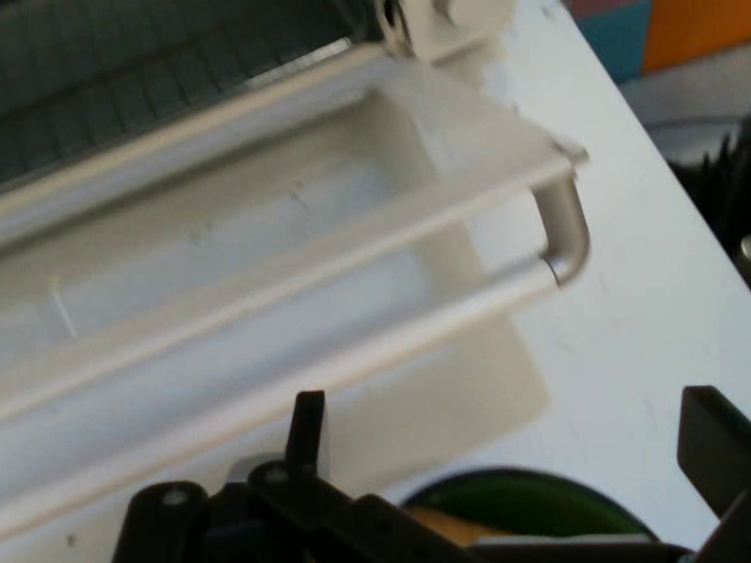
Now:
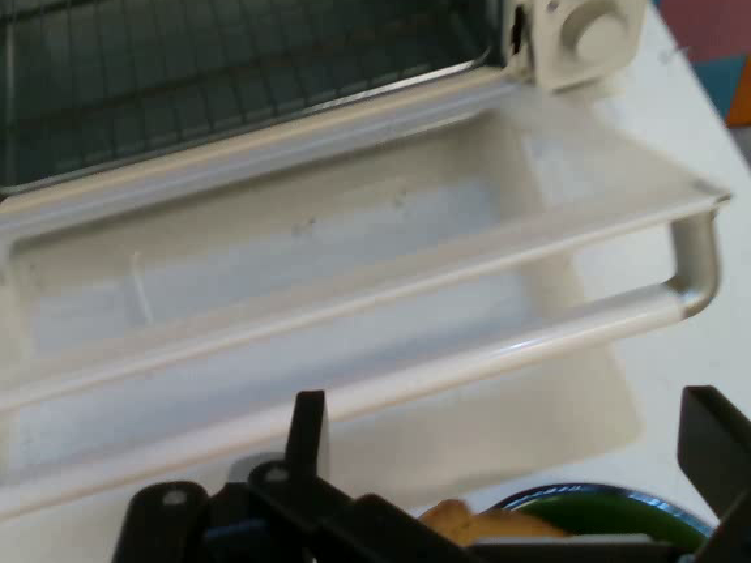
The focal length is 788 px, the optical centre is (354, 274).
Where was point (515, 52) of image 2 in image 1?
[390, 25]
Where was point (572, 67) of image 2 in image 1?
[449, 34]
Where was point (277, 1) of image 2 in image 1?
[148, 0]
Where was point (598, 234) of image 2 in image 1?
[462, 210]
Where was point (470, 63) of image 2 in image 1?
[347, 41]
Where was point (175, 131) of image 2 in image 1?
[51, 149]
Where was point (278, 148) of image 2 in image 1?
[156, 154]
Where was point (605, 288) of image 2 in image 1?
[506, 257]
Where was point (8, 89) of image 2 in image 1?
out of view
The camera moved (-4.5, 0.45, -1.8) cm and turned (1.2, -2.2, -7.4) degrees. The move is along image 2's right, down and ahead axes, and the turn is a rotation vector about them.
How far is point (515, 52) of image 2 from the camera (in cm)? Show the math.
Same point in image 1: (390, 25)
Lens distortion: small
Corrected for the turn = (390, 25) rotated by (-1.2, 2.2, 7.4) degrees = (451, 51)
Shift in x = 451 - 515 = -64 px
Pixels from centre = 451 - 354 = 97 px
Depth = (focal length * move right - pixels from centre * move ahead) / shift = (788 * (-4.5) - 97 * (-1.8)) / (-64) = (-3546 - (-174.6)) / (-64) = -3371.4 / (-64) = 52.7 cm
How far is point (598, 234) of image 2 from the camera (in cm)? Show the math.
Same point in image 1: (462, 210)
Lens distortion: small
Corrected for the turn = (462, 210) rotated by (-1.2, 2.2, 7.4) degrees = (499, 243)
Shift in x = 499 - 598 = -99 px
Pixels from centre = 499 - 354 = 145 px
Depth = (focal length * move right - pixels from centre * move ahead) / shift = (788 * (-4.5) - 145 * (-1.8)) / (-99) = (-3546 - (-261)) / (-99) = -3285 / (-99) = 33.2 cm
